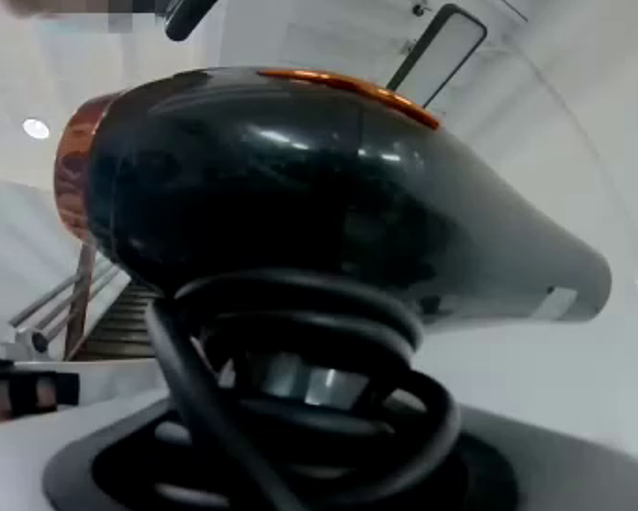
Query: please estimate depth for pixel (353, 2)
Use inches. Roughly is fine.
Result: 39 inches
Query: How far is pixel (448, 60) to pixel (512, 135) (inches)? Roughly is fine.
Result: 23 inches
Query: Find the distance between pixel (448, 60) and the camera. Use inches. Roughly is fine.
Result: 36 inches
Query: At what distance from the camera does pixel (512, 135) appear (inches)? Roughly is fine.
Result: 48 inches
